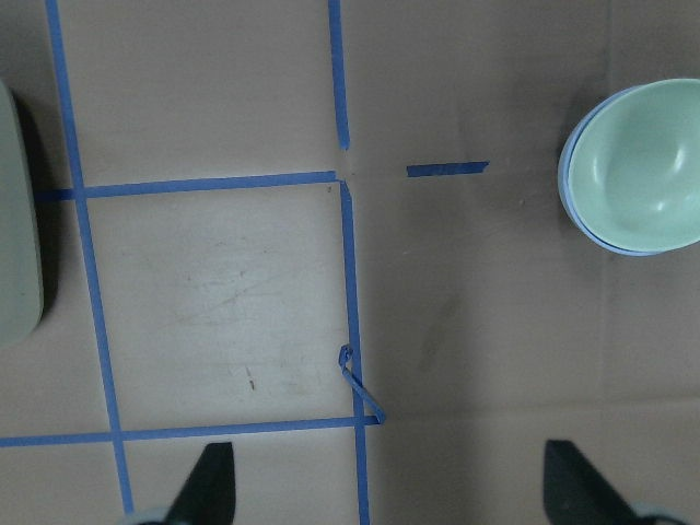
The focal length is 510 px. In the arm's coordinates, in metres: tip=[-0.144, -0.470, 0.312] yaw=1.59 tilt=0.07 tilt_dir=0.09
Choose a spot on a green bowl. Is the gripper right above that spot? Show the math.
Green bowl: pixel (643, 176)
Going straight down, the gripper lands at: (364, 265)
Offset right in the picture ≈ 0.245 m
Offset up in the picture ≈ 0.079 m
Picture right, in the arm's axes = (cos(yaw), sin(yaw)) = (cos(1.59), sin(1.59)) = (-0.019, 1.000)
Picture up, in the arm's axes = (-sin(yaw), cos(yaw)) = (-1.000, -0.019)
Move = offset right * picture right + offset up * picture up = 0.245 * (-0.019, 1.000) + 0.079 * (-1.000, -0.019) = (-0.084, 0.243) m
Target = tip + move = (-0.144, -0.470) + (-0.084, 0.243) = (-0.228, -0.227) m
Length of the move = sqrt((-0.084)^2 + 0.243^2) = 0.257 m
Lined up (within 0.02 m)? 0.257 >= 0.02, so no
